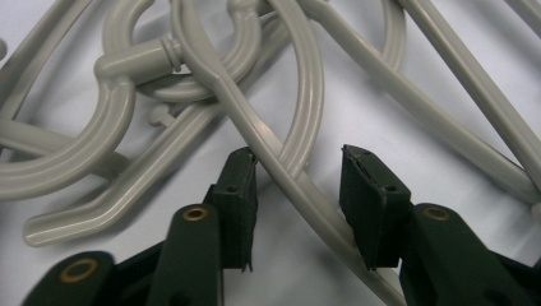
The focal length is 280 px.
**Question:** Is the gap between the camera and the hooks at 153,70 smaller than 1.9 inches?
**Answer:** nope

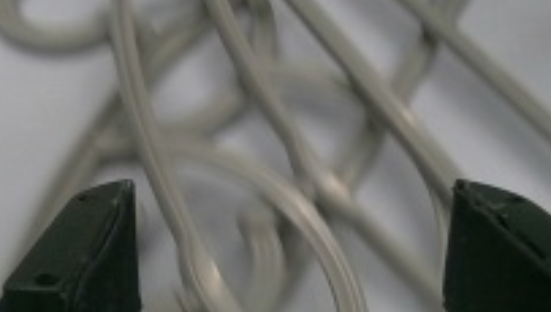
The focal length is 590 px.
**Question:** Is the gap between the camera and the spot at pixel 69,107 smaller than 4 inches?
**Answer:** nope

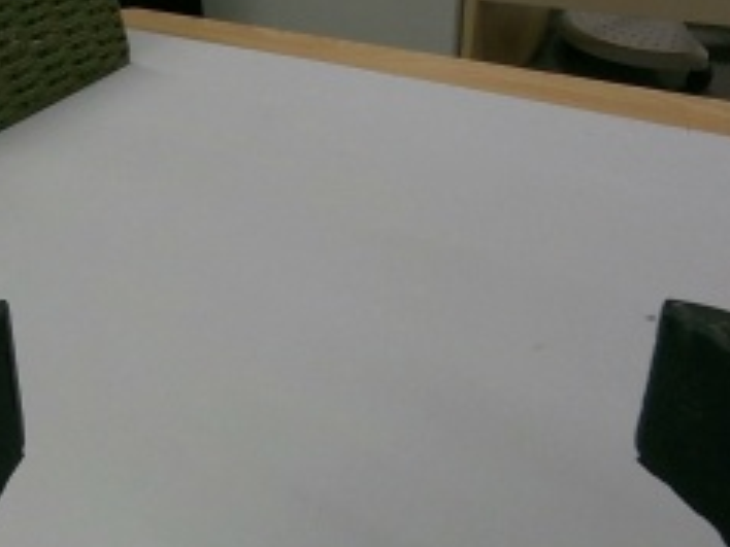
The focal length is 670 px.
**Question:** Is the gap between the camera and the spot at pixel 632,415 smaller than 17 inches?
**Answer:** yep

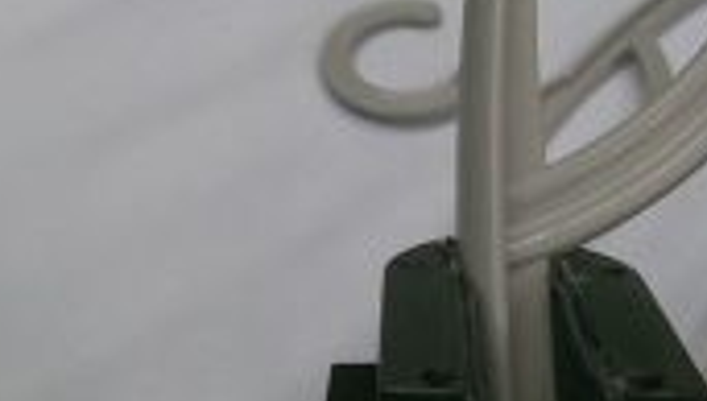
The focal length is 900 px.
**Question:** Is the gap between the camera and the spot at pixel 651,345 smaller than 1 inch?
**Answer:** nope

